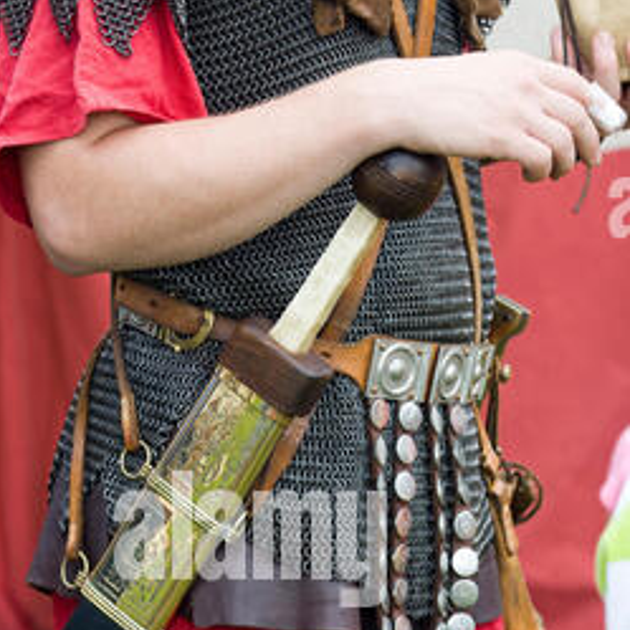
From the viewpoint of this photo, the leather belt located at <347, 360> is 1.88 meters away.
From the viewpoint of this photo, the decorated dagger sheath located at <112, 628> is 1.88 meters away.
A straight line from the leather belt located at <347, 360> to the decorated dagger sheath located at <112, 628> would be 0.26 meters long.
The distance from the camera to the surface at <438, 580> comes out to 1.95 meters.
